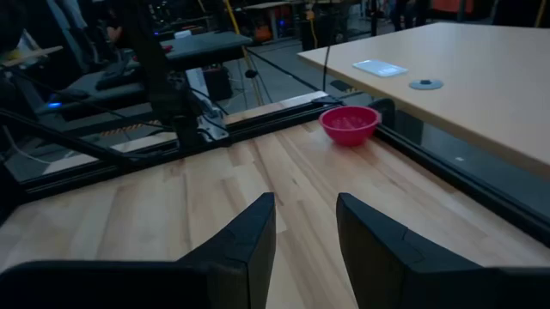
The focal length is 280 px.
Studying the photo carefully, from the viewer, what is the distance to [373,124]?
523mm

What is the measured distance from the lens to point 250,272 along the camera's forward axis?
0.063 metres

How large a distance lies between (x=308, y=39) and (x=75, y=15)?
3.115 meters

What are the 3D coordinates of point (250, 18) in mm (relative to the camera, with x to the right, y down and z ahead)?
(-467, -2349, 4757)

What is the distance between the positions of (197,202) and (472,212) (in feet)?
1.342

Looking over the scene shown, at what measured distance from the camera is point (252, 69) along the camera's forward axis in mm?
1435

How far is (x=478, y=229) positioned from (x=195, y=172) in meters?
0.472

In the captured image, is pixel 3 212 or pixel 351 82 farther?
pixel 351 82

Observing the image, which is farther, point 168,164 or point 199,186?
point 168,164

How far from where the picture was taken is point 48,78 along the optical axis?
311.5cm

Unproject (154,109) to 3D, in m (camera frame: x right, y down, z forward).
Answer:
(-0.249, -0.093, 0.560)

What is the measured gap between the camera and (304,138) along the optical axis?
0.613m

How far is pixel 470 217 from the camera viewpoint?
0.358 metres

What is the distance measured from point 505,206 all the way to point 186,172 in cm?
52.1

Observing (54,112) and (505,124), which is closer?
(505,124)

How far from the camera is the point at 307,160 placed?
1.761 ft

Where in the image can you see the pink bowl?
[350,123]

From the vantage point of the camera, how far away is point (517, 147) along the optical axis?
1.368 feet
